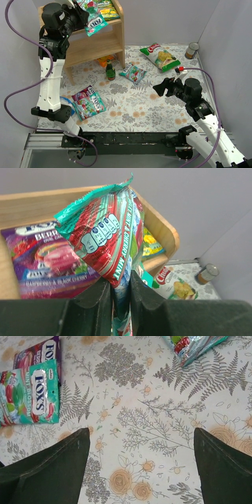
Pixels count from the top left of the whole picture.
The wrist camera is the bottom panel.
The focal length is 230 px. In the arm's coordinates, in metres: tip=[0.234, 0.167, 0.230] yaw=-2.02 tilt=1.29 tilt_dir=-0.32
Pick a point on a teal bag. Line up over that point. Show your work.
Teal bag: at (28, 394)
Spot straight below the gripper: (203, 470)
Error right in the picture ≈ -0.350 m
Error up in the picture ≈ 0.170 m
Picture right, in the arm's axes = (cos(yaw), sin(yaw)) = (cos(-2.02), sin(-2.02)) = (-0.434, -0.901)
Picture up, in the arm's axes = (-sin(yaw), cos(yaw)) = (0.901, -0.434)
Move = error right × picture right + error up × picture up = -0.350 × (-0.434, -0.901) + 0.170 × (0.901, -0.434) = (0.305, 0.242) m
New position = tip + move = (0.234, 0.167) + (0.305, 0.242) = (0.539, 0.409) m
Length of the move = √(0.305² + 0.242²) = 0.389 m
Lined up before the move (within 0.02 m)? 0.389 ≥ 0.02, so no
